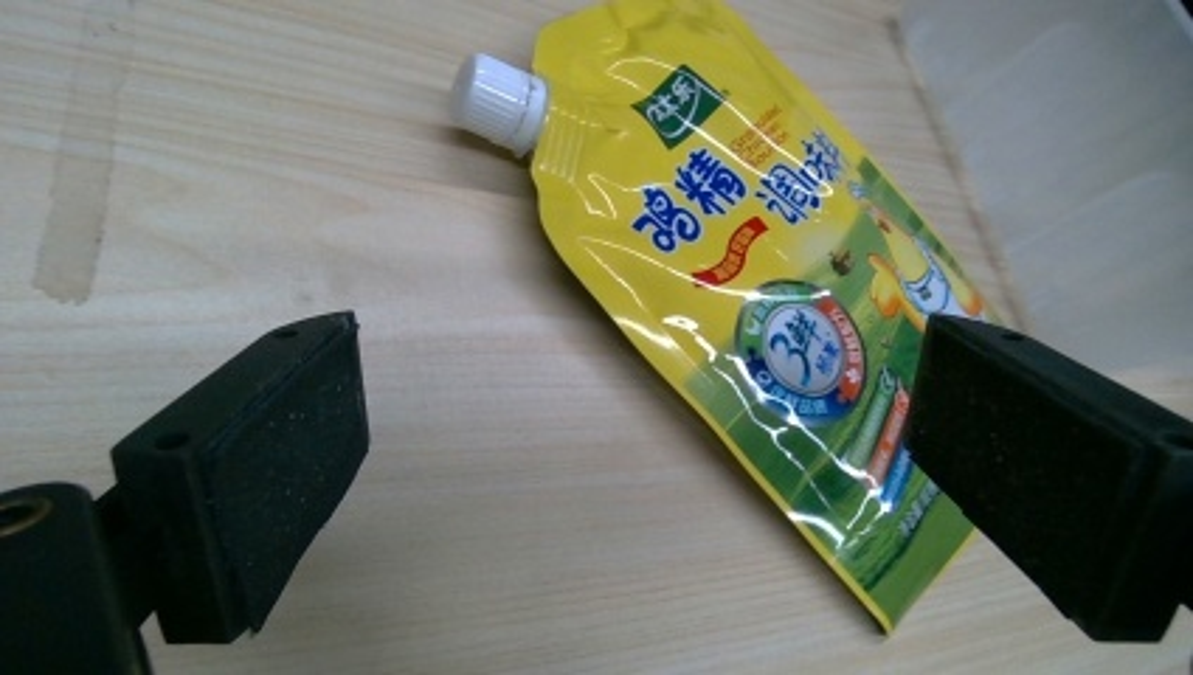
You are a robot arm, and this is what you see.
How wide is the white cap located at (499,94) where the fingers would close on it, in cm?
2.5
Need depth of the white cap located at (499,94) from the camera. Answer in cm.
16.2
